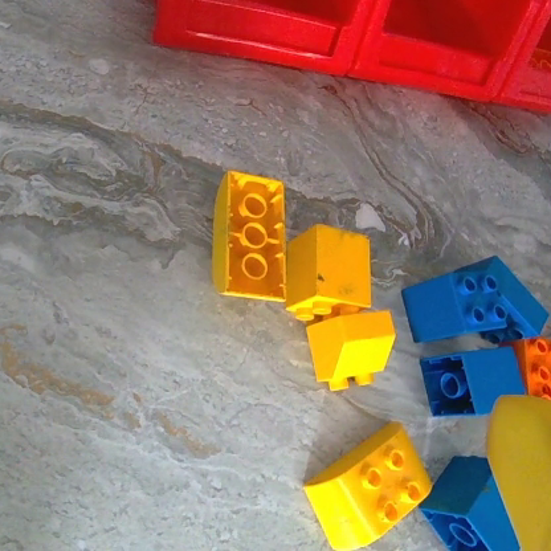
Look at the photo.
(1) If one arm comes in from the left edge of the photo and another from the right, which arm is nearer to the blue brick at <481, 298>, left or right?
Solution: Right
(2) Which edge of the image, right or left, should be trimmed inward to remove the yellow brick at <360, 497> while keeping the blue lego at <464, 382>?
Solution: Left
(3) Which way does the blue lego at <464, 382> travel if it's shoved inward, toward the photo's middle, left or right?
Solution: Left
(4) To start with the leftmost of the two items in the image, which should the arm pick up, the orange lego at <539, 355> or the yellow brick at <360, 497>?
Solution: The yellow brick
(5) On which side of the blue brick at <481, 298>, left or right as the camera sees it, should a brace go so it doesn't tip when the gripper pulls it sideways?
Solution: Left
